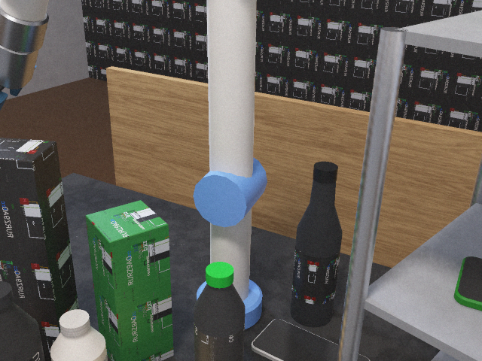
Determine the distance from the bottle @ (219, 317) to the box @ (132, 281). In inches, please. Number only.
4.3

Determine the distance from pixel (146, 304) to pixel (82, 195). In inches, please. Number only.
20.0

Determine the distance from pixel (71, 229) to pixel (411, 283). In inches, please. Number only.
26.3

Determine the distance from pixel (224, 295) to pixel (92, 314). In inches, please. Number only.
10.8

